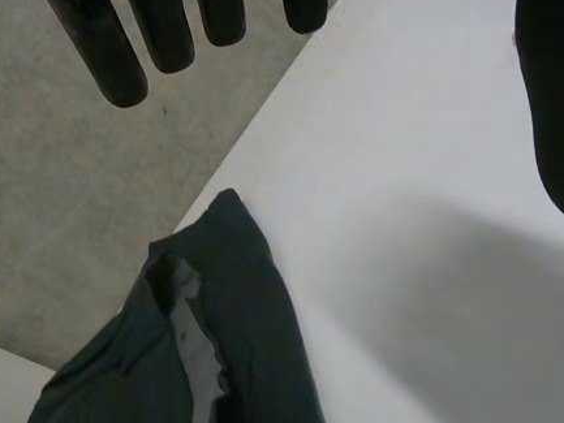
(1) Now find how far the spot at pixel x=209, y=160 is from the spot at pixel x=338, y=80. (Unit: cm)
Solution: 24.7
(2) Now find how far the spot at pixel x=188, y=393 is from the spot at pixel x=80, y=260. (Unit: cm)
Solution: 37.8
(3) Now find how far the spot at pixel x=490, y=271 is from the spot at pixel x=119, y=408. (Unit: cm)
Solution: 28.9
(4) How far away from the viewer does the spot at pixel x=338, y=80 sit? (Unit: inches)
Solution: 20.2
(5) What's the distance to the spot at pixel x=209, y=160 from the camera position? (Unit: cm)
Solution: 69.4
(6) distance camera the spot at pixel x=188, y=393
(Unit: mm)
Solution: 354
